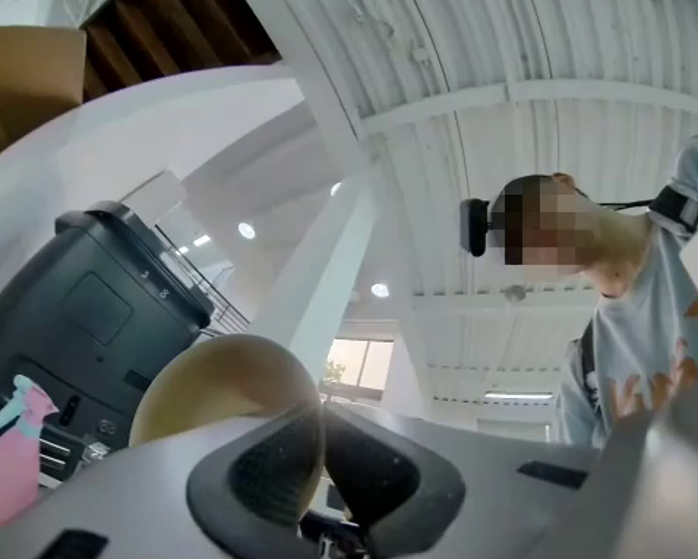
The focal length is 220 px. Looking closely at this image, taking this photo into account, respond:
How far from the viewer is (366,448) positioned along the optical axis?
0.07m

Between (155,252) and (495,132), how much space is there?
2.01m

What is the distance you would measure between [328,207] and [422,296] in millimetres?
1800

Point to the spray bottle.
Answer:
(16, 451)

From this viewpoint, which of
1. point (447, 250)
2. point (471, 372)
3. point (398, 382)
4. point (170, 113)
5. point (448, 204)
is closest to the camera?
point (170, 113)

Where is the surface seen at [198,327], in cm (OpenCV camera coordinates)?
(-51.4, 15.9, 64.2)

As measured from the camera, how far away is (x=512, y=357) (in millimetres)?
2928

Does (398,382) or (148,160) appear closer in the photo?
(148,160)

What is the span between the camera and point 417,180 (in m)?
1.76

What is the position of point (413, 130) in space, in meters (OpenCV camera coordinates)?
(0.496, -1.098, 1.492)

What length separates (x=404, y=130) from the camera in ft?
4.96

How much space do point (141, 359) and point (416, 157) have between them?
200.2 cm

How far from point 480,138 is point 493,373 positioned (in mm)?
3548

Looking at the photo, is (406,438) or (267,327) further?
(267,327)

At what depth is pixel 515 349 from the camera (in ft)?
9.12

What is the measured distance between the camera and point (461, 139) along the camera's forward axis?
143.2 cm

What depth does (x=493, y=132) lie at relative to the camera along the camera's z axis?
4.312 ft

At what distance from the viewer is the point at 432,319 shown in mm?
2898
